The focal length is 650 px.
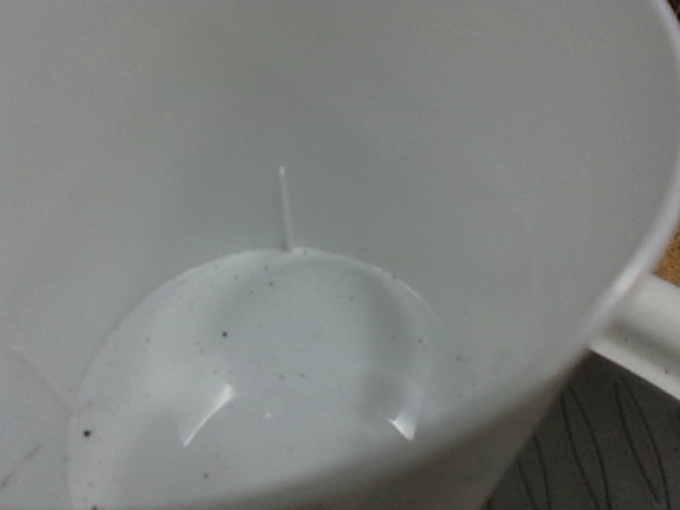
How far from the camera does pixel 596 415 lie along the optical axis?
0.375 feet

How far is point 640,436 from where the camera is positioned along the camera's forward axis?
4.41 inches

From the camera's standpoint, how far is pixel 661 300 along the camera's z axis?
114mm

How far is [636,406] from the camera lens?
11.5cm

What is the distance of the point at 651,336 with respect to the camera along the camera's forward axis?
0.114 m

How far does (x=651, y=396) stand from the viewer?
116 mm

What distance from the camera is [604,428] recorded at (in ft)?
0.371
